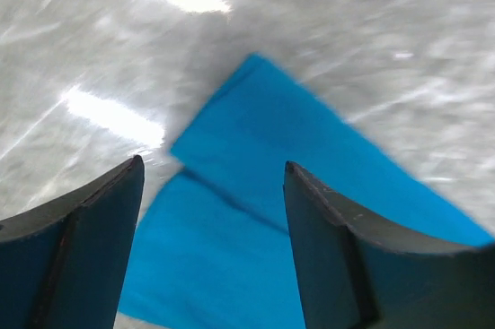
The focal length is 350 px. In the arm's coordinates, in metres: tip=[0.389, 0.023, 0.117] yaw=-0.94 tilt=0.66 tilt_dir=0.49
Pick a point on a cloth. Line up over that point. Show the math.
Cloth: pixel (211, 272)
Where the gripper would land: (204, 117)
Offset right in the picture: about 0.005 m
Offset up in the picture: about -0.127 m
Picture right, in the arm's axes = (cos(yaw), sin(yaw)) = (cos(-0.94), sin(-0.94)) = (0.590, -0.808)
Picture up, in the arm's axes = (-sin(yaw), cos(yaw)) = (0.808, 0.590)
Move = offset right * picture right + offset up * picture up = 0.005 * (0.590, -0.808) + (-0.127) * (0.808, 0.590) = (-0.100, -0.079) m
Target = tip + move = (0.389, 0.023) + (-0.100, -0.079) = (0.289, -0.056) m
Length of the move = sqrt((-0.100)^2 + (-0.079)^2) = 0.127 m
Lined up already (within 0.02 m)? 0.127 >= 0.02, so no
